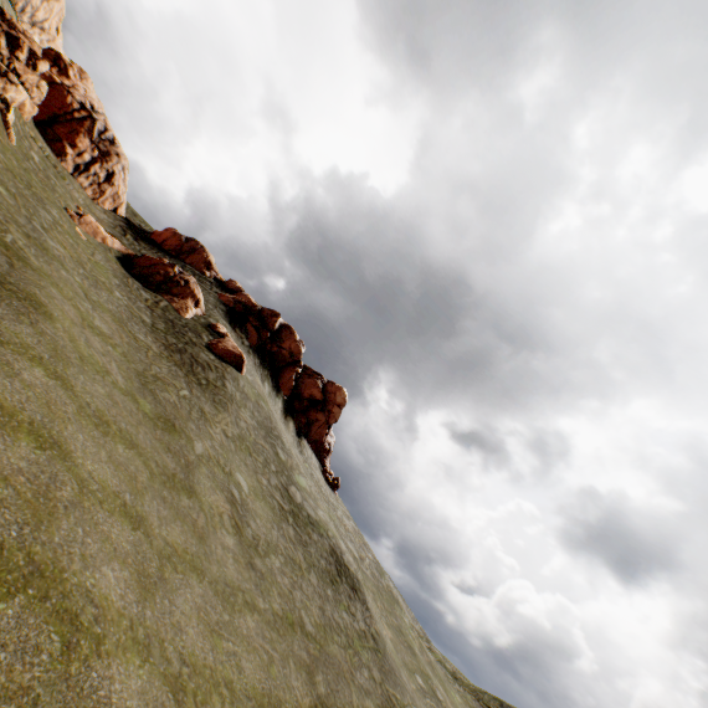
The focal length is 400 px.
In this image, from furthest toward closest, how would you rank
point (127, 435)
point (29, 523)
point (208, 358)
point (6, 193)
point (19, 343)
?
1. point (208, 358)
2. point (6, 193)
3. point (127, 435)
4. point (19, 343)
5. point (29, 523)

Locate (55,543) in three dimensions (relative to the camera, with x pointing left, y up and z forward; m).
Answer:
(5.00, -3.18, 6.69)

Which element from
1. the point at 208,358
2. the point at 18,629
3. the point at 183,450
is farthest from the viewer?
the point at 208,358

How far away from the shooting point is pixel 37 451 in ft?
25.3

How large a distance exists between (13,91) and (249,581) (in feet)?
101

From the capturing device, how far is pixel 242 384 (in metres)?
27.2

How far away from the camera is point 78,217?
25.7 meters

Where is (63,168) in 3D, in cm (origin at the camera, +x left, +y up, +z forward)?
(2261, 1441, 3189)

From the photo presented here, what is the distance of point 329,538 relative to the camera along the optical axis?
79.2ft

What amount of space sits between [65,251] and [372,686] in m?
24.4

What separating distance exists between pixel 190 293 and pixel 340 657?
82.2ft

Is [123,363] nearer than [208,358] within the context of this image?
Yes

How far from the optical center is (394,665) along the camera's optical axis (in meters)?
20.8

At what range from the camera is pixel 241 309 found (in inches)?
1479

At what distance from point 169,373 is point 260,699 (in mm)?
14412

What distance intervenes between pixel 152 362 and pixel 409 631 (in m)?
29.1

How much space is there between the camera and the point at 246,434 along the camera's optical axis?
77.6 feet

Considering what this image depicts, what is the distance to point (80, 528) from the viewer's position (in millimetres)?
7447

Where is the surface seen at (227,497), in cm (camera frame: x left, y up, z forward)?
(541, -616, 1699)

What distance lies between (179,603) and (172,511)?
318cm

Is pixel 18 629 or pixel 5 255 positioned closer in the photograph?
pixel 18 629

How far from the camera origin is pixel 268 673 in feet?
38.7
